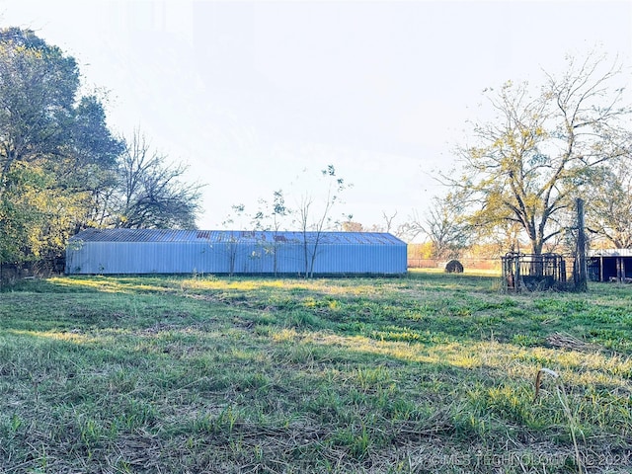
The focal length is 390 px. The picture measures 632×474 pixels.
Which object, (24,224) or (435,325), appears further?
(24,224)

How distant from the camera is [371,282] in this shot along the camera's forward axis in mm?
15633

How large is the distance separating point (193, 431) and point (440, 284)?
43.6ft

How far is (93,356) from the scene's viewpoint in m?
4.13

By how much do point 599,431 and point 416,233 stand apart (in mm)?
43548

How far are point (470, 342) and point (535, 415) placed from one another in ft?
8.65

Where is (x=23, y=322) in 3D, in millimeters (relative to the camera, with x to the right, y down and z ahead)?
(-4781, 1395, 6430)

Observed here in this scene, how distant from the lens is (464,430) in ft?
8.29

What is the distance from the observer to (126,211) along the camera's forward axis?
24.8 m

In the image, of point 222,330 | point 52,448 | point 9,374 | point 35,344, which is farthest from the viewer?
point 222,330

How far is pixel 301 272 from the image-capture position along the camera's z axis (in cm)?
2153

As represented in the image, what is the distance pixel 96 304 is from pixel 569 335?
8482 millimetres

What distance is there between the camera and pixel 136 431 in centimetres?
248

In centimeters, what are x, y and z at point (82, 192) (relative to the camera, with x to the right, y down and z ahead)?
(-973, -187, 1641)

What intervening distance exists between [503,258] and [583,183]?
9.52m

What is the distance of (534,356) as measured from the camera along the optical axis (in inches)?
171

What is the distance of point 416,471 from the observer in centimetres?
208

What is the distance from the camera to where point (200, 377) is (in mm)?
3482

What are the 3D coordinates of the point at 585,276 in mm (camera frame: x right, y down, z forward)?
(8595, 1277, 12578)

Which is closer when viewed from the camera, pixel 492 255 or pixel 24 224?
pixel 24 224

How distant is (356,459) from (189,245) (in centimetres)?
1979

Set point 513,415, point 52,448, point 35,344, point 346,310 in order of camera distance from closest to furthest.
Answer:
point 52,448
point 513,415
point 35,344
point 346,310
